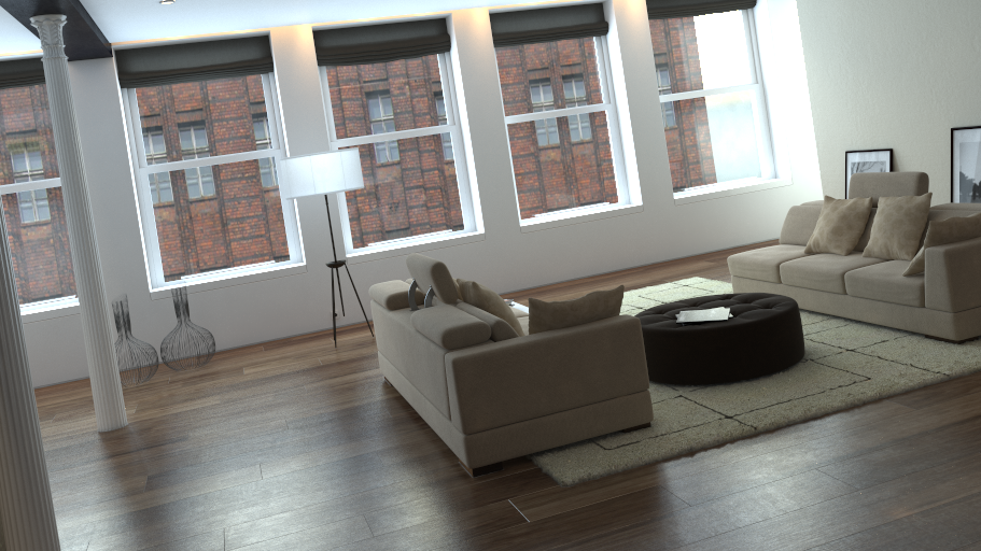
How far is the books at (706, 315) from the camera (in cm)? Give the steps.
Endpoints: (676, 317), (730, 313)
Real size ≈ 32.4 cm
Size in the image = sqrt((730 - 676)^2 + (317 - 313)^2) = 54 px
Focal length ≈ 950 px
Distance = focal length * real size / size in the image = 950 * 32.4 / 54 = 570.0 cm
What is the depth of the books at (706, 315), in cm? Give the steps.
Endpoints: (676, 317), (730, 313)
Real size ≈ 32.5 cm
Size in the image = sqrt((730 - 676)^2 + (317 - 313)^2) = 54 px
Distance = focal length * real size / size in the image = 950 * 32.5 / 54 = 571.8 cm
